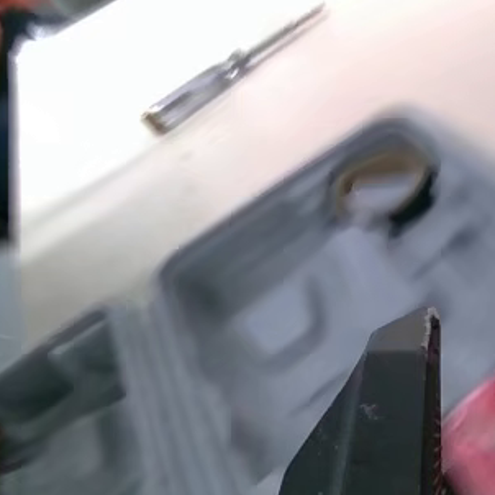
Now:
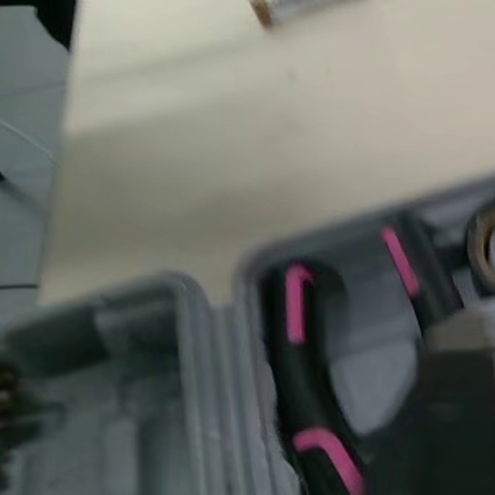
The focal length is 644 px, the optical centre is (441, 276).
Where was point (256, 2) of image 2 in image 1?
[148, 117]
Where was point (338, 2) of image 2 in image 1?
[212, 97]
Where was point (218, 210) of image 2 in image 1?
[144, 263]
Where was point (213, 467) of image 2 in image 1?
[150, 406]
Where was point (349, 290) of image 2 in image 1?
[249, 271]
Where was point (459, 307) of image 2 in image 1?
[324, 239]
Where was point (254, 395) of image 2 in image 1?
[177, 353]
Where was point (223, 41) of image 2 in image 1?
[130, 154]
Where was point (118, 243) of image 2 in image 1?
[70, 316]
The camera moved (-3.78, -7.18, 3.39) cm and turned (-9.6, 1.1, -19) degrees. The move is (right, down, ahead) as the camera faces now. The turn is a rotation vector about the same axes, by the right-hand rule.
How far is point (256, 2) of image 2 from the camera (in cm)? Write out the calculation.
Match in image 1: (148, 117)
Lens distortion: small
Corrected for the turn = (148, 117) rotated by (9.6, -1.1, 19) degrees = (204, -102)
Parallax in y = -102 - 2 = -104 px
Pixels from centre = -102 - 276 = -378 px
Depth = (focal length * move down - pixels from centre * move ahead) / parallax = (644 * (-7.18) - (-378) * 3.39) / (-104) = (-4623.92 - (-1281.42)) / (-104) = -3342.5 / (-104) = 32.1 cm
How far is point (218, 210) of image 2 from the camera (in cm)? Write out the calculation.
Match in image 1: (144, 263)
Lens distortion: small
Corrected for the turn = (144, 263) rotated by (9.6, -1.1, 19) degrees = (159, 52)
Parallax in y = 52 - 210 = -158 px
Pixels from centre = 52 - 276 = -224 px
Depth = (focal length * move down - pixels from centre * move ahead) / parallax = (644 * (-7.18) - (-224) * 3.39) / (-158) = (-4623.92 - (-759.36)) / (-158) = -3864.56 / (-158) = 24.5 cm
